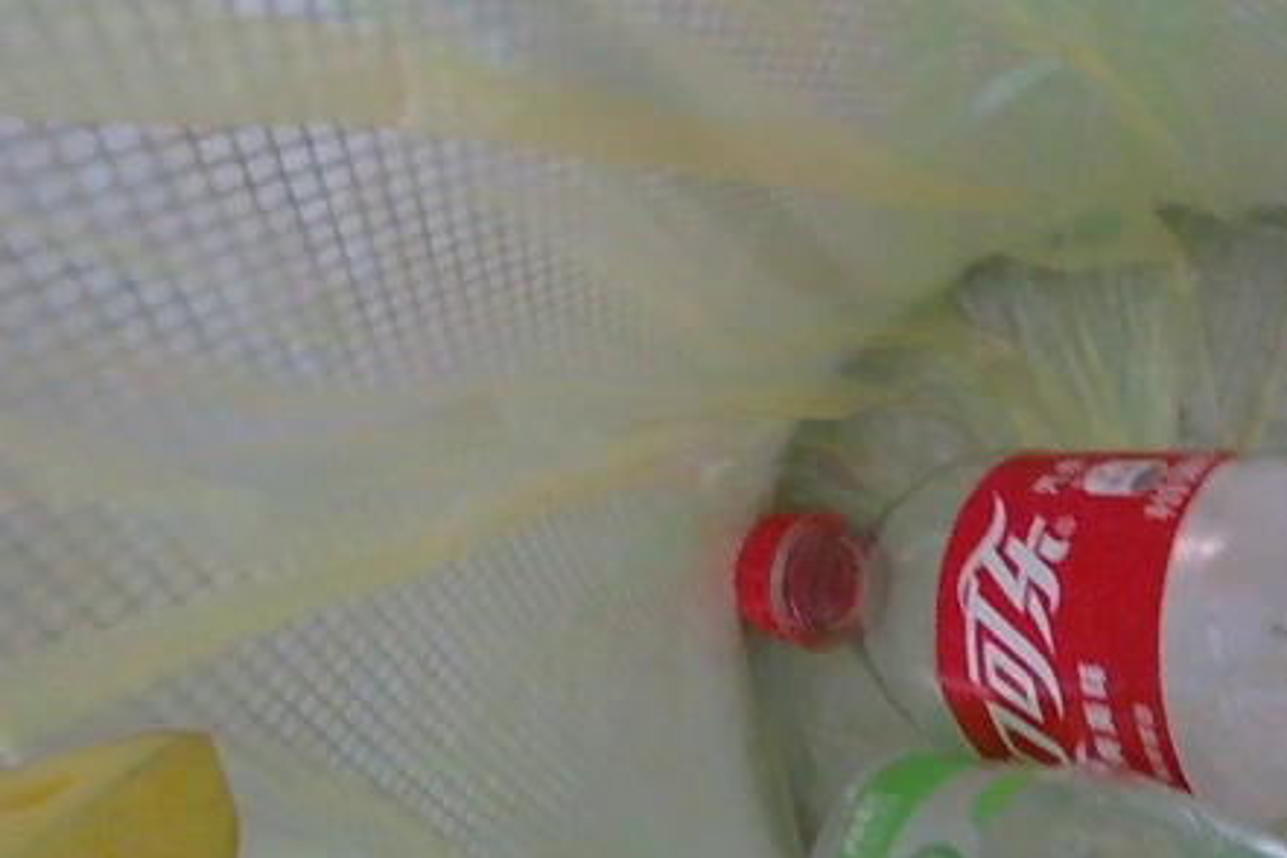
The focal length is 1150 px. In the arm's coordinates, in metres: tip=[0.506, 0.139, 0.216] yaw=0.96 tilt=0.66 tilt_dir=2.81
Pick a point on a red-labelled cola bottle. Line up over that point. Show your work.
Red-labelled cola bottle: at (1116, 614)
Going straight down, the gripper lands at: (933, 661)
Offset right in the picture ≈ 0.031 m
Offset up in the picture ≈ 0.010 m
Picture right, in the arm's axes = (cos(yaw), sin(yaw)) = (cos(0.96), sin(0.96)) = (0.574, 0.819)
Picture up, in the arm's axes = (-sin(yaw), cos(yaw)) = (-0.819, 0.574)
Move = offset right * picture right + offset up * picture up = 0.031 * (0.574, 0.819) + 0.010 * (-0.819, 0.574) = (0.010, 0.031) m
Target = tip + move = (0.506, 0.139) + (0.010, 0.031) = (0.516, 0.170) m
Length of the move = sqrt(0.010^2 + 0.031^2) = 0.033 m
Lined up already (within 0.02 m)? 0.033 >= 0.02, so no
